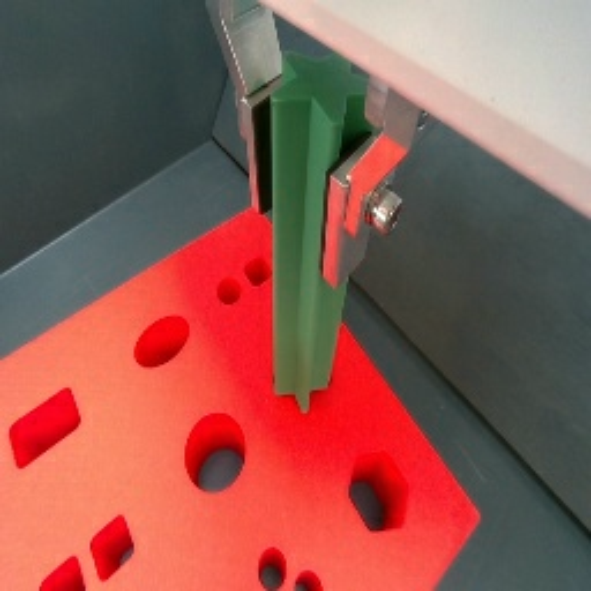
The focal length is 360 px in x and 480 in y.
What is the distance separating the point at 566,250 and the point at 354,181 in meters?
0.216

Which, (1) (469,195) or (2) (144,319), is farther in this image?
(1) (469,195)

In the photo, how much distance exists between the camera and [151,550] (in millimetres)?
185

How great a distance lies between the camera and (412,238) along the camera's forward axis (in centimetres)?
30.4

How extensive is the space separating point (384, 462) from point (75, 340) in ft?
0.686

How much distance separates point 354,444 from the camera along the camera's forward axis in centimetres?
21.8

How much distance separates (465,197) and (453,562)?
0.199 m

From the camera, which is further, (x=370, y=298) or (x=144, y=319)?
(x=370, y=298)

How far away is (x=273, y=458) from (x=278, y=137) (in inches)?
5.49

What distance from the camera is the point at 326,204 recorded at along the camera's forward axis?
13.8 cm

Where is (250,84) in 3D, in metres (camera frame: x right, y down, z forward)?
(-0.014, -0.059, 0.132)

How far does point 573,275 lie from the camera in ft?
0.813

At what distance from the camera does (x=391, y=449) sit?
0.715 ft

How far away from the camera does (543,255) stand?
25.6 cm

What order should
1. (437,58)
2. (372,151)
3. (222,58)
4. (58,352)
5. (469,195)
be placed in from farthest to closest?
(222,58), (469,195), (58,352), (372,151), (437,58)

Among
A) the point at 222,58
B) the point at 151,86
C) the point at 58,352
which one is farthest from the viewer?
the point at 222,58

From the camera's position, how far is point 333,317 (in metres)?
0.183

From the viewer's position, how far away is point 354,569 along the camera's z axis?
0.188 m

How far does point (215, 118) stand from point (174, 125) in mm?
52

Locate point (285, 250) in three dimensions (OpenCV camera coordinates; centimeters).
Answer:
(-0.2, -1.5, 16.3)

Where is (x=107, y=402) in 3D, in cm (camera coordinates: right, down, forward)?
(-11.1, 4.9, 21.9)

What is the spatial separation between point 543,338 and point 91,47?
15.68 inches

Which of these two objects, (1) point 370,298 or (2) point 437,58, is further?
(1) point 370,298
